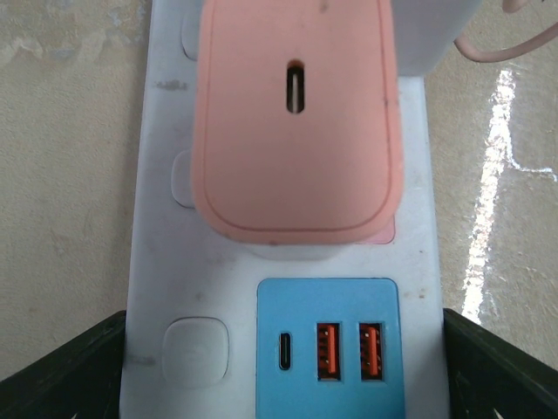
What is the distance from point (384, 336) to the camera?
0.251ft

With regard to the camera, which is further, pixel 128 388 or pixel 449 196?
pixel 449 196

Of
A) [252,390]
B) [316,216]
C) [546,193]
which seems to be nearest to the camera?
[316,216]

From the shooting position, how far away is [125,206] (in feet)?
0.452

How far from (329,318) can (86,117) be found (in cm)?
13.1

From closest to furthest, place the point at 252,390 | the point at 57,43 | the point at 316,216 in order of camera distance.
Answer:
the point at 316,216
the point at 252,390
the point at 57,43

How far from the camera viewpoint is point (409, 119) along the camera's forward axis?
0.279 feet

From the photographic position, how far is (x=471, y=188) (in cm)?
12.8

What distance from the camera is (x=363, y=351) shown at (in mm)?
77

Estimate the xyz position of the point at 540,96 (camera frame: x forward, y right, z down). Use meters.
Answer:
(0.131, 0.101, -0.044)

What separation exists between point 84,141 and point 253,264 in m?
0.107

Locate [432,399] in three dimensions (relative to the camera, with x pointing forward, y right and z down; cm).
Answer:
(7.6, 3.4, 4.2)

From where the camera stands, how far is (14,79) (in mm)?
148

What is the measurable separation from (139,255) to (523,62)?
0.155 meters

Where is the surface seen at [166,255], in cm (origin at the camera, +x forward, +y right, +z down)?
(8.1, -2.7, 1.1)

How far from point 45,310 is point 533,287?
0.187 m

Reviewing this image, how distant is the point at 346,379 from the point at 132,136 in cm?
12.2

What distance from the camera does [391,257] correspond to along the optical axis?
0.079 meters

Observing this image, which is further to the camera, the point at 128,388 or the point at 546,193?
the point at 546,193

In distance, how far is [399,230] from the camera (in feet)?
0.262

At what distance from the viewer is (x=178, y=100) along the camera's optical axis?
87 mm

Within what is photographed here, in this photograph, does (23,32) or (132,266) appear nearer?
(132,266)

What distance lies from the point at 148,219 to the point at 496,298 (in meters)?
0.122
